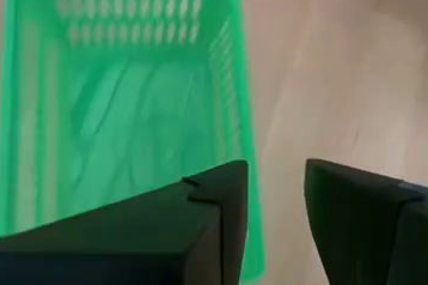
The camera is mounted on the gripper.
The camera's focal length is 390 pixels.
1. The basket @ (122, 113) is on the left or the right of the end effector?
left
2. how much further forward from fingertips to the basket @ (122, 113)
I need it in inches.
5.0
